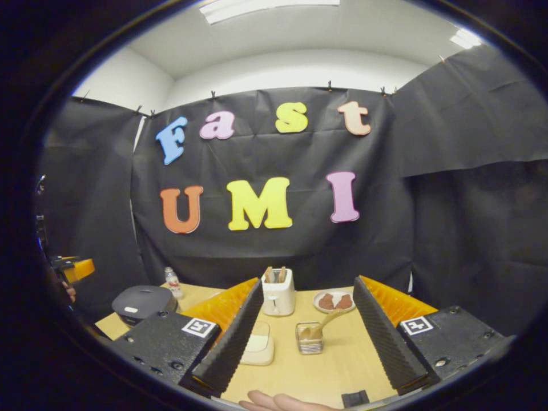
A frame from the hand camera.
Using depth, how far is the small bottle located at column 170, row 281 from the white toaster located at column 278, row 292 (millimeters)? Number only.
540
Can you tell how far the chopstick holder located at column 310, row 339 is from the camera (millimeters)? Number only.
366
Tell me the distance between the camera and the white toaster located at column 278, row 292. (in millimeters) Number only.
611
Relative to the camera, is the small bottle located at column 170, row 281 farther off than the spot at pixel column 383, row 326? Answer yes or no.
yes
What's the range from the camera to the spot at pixel column 338, row 306 (millimeters)? Number only.
611
